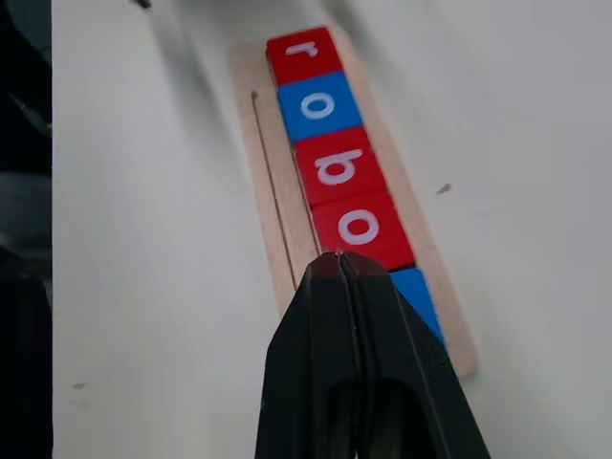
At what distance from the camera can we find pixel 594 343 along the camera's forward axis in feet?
0.447

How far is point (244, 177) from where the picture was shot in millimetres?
178

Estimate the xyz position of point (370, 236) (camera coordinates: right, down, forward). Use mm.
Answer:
(24, 2, 133)

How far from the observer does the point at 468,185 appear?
0.166 meters

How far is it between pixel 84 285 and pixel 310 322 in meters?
0.141

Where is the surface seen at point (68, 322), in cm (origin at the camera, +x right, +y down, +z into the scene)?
(-10.0, 4.0, 16.1)

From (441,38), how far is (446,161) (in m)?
0.078

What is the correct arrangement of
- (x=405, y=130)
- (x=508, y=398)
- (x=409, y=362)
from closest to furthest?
(x=409, y=362) < (x=508, y=398) < (x=405, y=130)

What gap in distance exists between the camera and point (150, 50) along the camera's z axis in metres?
0.222

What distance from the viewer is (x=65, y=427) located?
0.144m

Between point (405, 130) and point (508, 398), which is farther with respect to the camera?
point (405, 130)

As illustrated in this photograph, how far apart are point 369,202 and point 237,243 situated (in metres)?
0.061

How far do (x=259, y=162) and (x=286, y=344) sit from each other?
0.108 metres

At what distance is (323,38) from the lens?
0.176m

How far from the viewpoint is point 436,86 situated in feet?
0.623

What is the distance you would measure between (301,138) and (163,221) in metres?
0.075

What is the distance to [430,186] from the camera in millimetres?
168

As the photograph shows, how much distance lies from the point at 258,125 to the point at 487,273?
115 mm

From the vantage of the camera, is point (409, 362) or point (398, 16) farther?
point (398, 16)

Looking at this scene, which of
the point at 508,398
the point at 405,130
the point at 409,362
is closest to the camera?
the point at 409,362

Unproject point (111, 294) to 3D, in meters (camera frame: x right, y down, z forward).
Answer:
(-0.083, 0.028, 0.165)

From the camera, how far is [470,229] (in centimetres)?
15.8

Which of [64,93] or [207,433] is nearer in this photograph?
[207,433]
